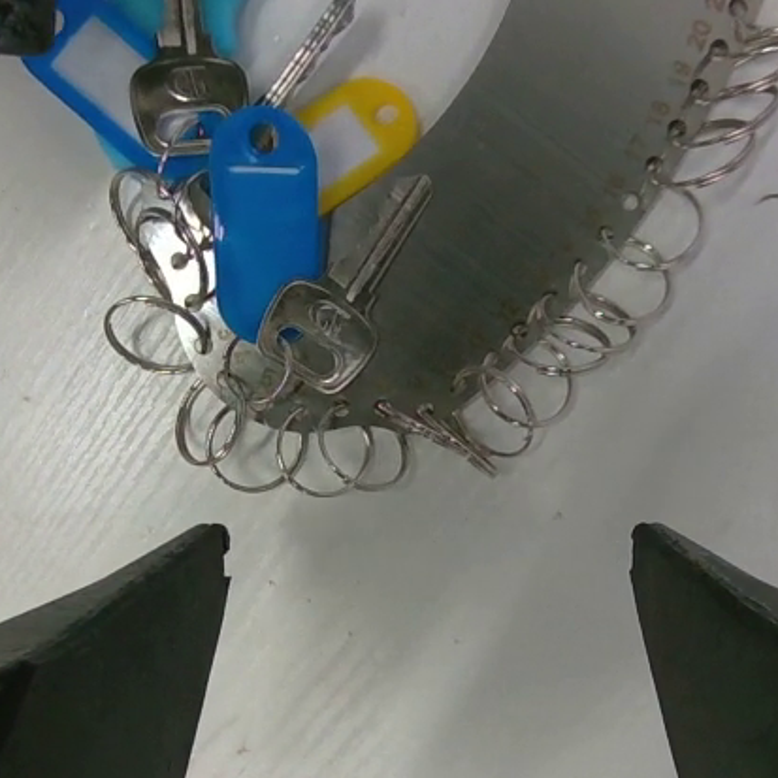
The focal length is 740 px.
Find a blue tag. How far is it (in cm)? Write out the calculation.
Location: (270, 230)
Edge pixels: (261, 106), (273, 297)
Size in pixels = √((273 - 261)² + (297 - 106)²) = 191 px
Actual size ≈ 3.8 cm
Distance = focal length · actual size / size in pixels = 740 · 3.8 / 191 = 14.7 cm
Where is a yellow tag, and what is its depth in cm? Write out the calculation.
Location: (366, 127)
Edge pixels: (328, 95), (378, 177)
Size in pixels = √((378 - 328)² + (177 - 95)²) = 96 px
Actual size ≈ 2.2 cm
Distance = focal length · actual size / size in pixels = 740 · 2.2 / 96 = 17.0 cm
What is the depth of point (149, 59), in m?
0.154
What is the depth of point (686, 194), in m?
0.169
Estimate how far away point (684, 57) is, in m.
0.165
